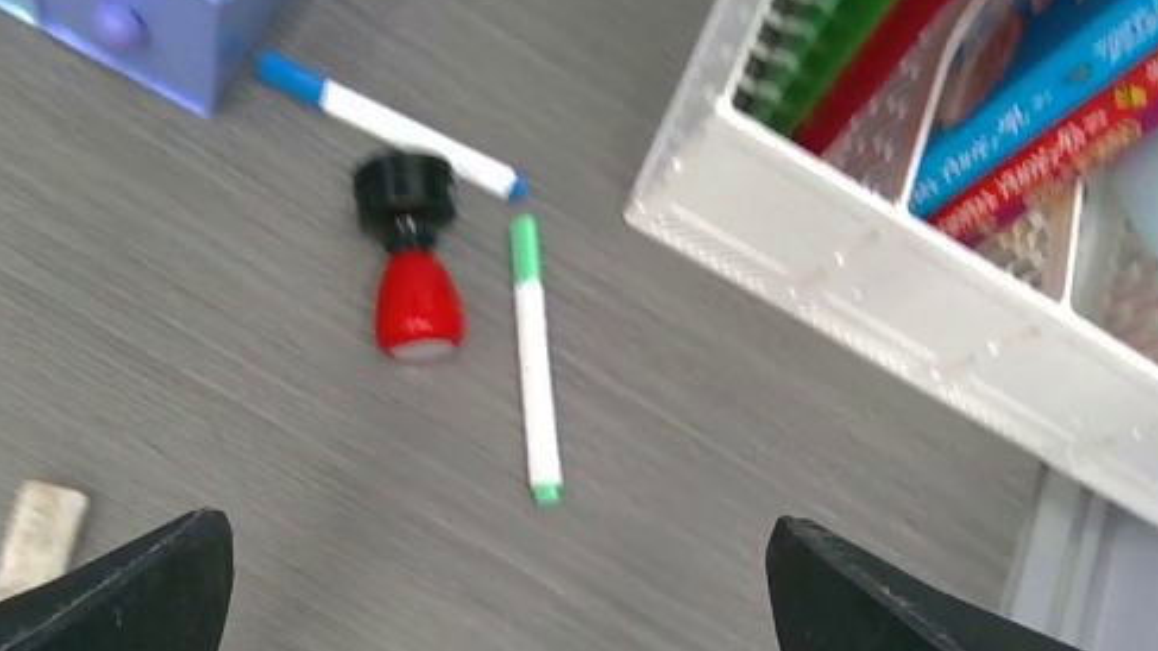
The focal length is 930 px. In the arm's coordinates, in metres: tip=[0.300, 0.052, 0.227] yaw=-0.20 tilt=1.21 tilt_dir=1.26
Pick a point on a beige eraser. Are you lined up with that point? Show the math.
Beige eraser: at (43, 538)
Going straight down, the gripper lands at: (346, 643)
Offset right in the picture ≈ -0.105 m
Offset up in the picture ≈ 0.030 m
Picture right, in the arm's axes = (cos(yaw), sin(yaw)) = (cos(-0.20), sin(-0.20)) = (0.980, -0.199)
Picture up, in the arm's axes = (-sin(yaw), cos(yaw)) = (0.199, 0.980)
Move = offset right * picture right + offset up * picture up = -0.105 * (0.980, -0.199) + 0.030 * (0.199, 0.980) = (-0.097, 0.050) m
New position = tip + move = (0.300, 0.052) + (-0.097, 0.050) = (0.203, 0.102) m
Length of the move = sqrt((-0.097)^2 + 0.050^2) = 0.109 m
Lined up (within 0.02 m)? 0.109 >= 0.02, so no
